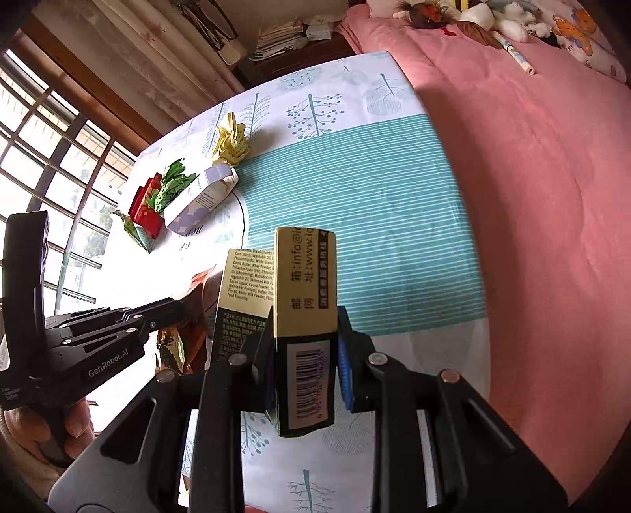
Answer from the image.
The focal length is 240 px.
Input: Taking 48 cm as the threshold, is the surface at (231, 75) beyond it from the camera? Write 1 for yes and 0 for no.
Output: 1
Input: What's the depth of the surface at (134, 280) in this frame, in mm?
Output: 336 mm
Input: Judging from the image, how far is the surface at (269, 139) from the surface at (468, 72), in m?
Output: 0.573 m
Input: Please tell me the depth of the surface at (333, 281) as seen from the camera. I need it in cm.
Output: 11.2 cm
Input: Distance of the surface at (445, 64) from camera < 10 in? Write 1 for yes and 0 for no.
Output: 0
